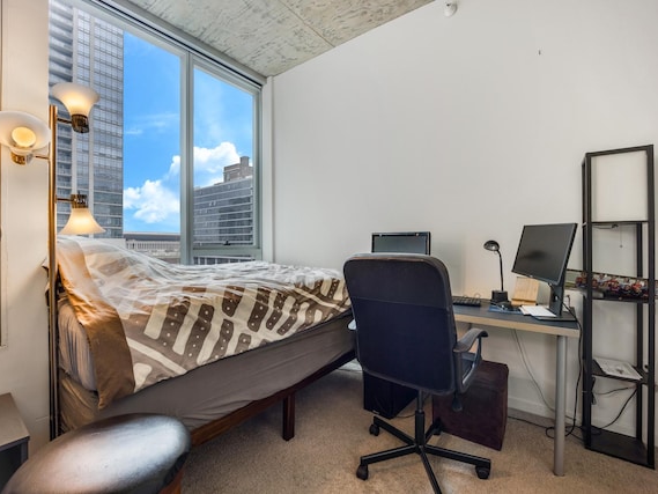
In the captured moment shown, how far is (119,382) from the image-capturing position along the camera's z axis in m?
1.10

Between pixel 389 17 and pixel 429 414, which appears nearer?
pixel 429 414

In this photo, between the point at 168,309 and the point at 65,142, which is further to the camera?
the point at 65,142

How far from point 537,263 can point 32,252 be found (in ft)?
8.85

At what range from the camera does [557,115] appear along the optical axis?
2.14m

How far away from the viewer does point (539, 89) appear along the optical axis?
7.20 feet

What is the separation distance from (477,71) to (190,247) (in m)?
2.95

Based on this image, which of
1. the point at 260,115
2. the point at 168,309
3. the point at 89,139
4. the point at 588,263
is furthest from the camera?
the point at 260,115

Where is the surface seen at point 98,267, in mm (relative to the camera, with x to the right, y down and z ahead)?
(-1162, 105, 1590)

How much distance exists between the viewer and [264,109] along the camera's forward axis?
153 inches

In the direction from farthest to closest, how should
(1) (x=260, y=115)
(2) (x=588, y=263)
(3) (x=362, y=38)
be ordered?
(1) (x=260, y=115)
(3) (x=362, y=38)
(2) (x=588, y=263)

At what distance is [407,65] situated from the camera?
277 cm

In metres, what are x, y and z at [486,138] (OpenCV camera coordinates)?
(1.16, -0.80, 2.39)

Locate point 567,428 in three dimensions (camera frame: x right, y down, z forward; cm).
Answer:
(148, 113, 202)

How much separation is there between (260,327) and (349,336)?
827 mm

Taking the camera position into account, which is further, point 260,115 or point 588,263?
point 260,115

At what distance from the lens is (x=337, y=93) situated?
10.6 feet

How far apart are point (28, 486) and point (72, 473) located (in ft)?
0.30

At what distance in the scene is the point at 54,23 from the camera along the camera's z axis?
2412 millimetres

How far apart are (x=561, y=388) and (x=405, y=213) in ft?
5.27

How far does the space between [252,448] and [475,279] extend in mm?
1884

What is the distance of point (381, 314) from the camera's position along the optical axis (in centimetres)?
146

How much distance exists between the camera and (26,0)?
1.52m
